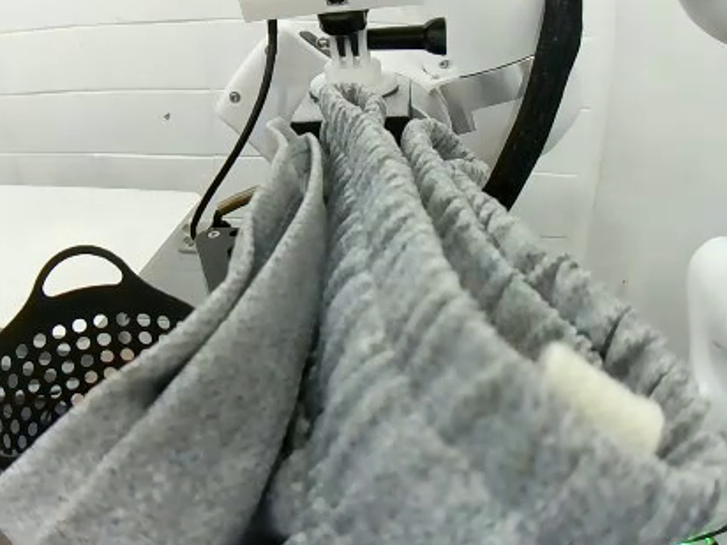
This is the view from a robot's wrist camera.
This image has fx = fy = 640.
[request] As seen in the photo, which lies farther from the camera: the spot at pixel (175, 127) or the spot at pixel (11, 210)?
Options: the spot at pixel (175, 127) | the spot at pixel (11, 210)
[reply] the spot at pixel (175, 127)
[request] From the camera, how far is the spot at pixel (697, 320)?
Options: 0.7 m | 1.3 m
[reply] 0.7 m
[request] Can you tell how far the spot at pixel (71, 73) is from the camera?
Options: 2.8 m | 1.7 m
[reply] 1.7 m
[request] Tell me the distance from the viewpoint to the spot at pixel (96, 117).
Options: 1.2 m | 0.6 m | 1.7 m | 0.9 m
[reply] 1.7 m
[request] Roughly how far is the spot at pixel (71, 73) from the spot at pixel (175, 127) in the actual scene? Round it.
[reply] 0.4 m
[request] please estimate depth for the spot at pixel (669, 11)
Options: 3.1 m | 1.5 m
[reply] 1.5 m
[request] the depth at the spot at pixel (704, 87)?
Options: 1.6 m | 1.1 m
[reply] 1.6 m
